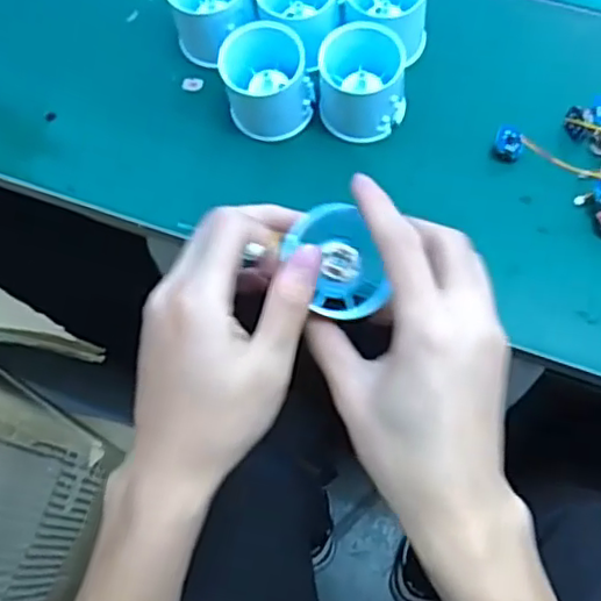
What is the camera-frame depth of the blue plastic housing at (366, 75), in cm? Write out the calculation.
Edge pixels: (361, 21), (361, 145)
Real size across the view ≈ 7.9 cm
Size in pixels = 145 − 21 = 124 px
Focal length ≈ 710 px
Depth = focal length × real size ÷ size in pixels = 710 × 7.9 ÷ 124 = 45.2 cm
